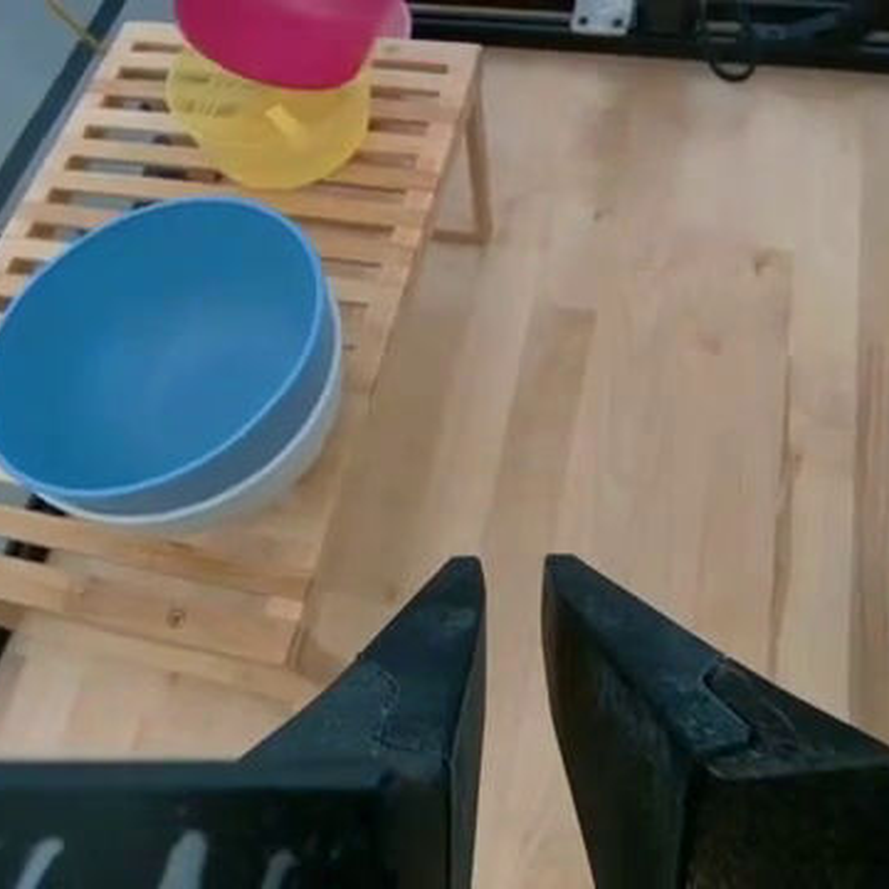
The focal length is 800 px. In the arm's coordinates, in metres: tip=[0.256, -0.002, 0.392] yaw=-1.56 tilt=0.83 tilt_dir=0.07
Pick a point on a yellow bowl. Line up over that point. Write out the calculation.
Yellow bowl: pixel (277, 134)
Where the gripper would land: (516, 803)
Error right in the picture ≈ -0.117 m
Error up in the picture ≈ 0.324 m
Picture right, in the arm's axes = (cos(yaw), sin(yaw)) = (cos(-1.56), sin(-1.56)) = (0.011, -1.000)
Picture up, in the arm's axes = (-sin(yaw), cos(yaw)) = (1.000, 0.011)
Move = error right * picture right + error up * picture up = -0.117 * (0.011, -1.000) + 0.324 * (1.000, 0.011) = (0.323, 0.121) m
Target = tip + move = (0.256, -0.002) + (0.323, 0.121) = (0.579, 0.119) m
Distance to move = sqrt(0.323^2 + 0.121^2) = 0.345 m
Lined up before the move (within 0.02 m)? 0.345 >= 0.02, so no
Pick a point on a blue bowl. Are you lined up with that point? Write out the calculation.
Blue bowl: pixel (156, 369)
Where the gripper would land: (516, 803)
Error right in the picture ≈ -0.162 m
Error up in the picture ≈ 0.177 m
Picture right, in the arm's axes = (cos(yaw), sin(yaw)) = (cos(-1.56), sin(-1.56)) = (0.011, -1.000)
Picture up, in the arm's axes = (-sin(yaw), cos(yaw)) = (1.000, 0.011)
Move = error right * picture right + error up * picture up = -0.162 * (0.011, -1.000) + 0.177 * (1.000, 0.011) = (0.175, 0.164) m
Target = tip + move = (0.256, -0.002) + (0.175, 0.164) = (0.431, 0.162) m
Distance to move = sqrt(0.175^2 + 0.164^2) = 0.240 m
Lined up (within 0.02 m)? 0.240 >= 0.02, so no
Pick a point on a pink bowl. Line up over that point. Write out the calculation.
Pink bowl: pixel (295, 45)
Where the gripper would land: (516, 803)
Error right in the picture ≈ -0.096 m
Error up in the picture ≈ 0.334 m
Picture right, in the arm's axes = (cos(yaw), sin(yaw)) = (cos(-1.56), sin(-1.56)) = (0.011, -1.000)
Picture up, in the arm's axes = (-sin(yaw), cos(yaw)) = (1.000, 0.011)
Move = error right * picture right + error up * picture up = -0.096 * (0.011, -1.000) + 0.334 * (1.000, 0.011) = (0.333, 0.100) m
Target = tip + move = (0.256, -0.002) + (0.333, 0.100) = (0.589, 0.098) m
Distance to move = sqrt(0.333^2 + 0.100^2) = 0.348 m
Lined up before the move (within 0.02 m)? 0.348 >= 0.02, so no
